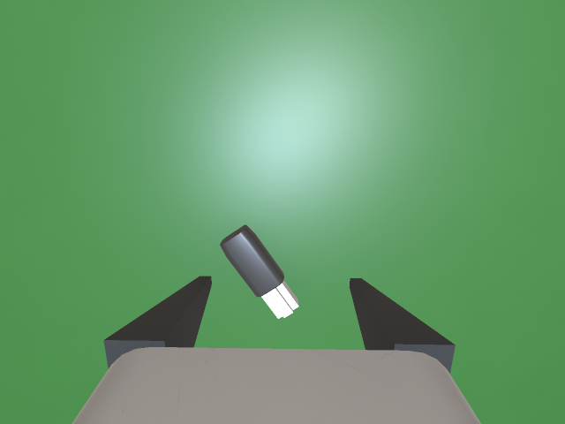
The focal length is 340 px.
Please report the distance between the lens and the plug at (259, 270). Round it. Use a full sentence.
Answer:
In camera coordinates, the plug at (259, 270) has a depth of 15 centimetres.
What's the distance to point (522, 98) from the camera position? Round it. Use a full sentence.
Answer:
The range from the camera to point (522, 98) is 15 centimetres.
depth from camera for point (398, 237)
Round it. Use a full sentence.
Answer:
The camera depth at point (398, 237) is 16 centimetres.
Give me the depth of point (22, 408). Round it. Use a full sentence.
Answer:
From the viewpoint of this photo, point (22, 408) is 18 centimetres away.
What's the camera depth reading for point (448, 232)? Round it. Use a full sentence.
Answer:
From where the picture was taken, point (448, 232) is about 16 centimetres away.
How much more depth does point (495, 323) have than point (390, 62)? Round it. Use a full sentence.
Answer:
In this image, point (495, 323) is behind point (390, 62) by roughly 3 centimetres.
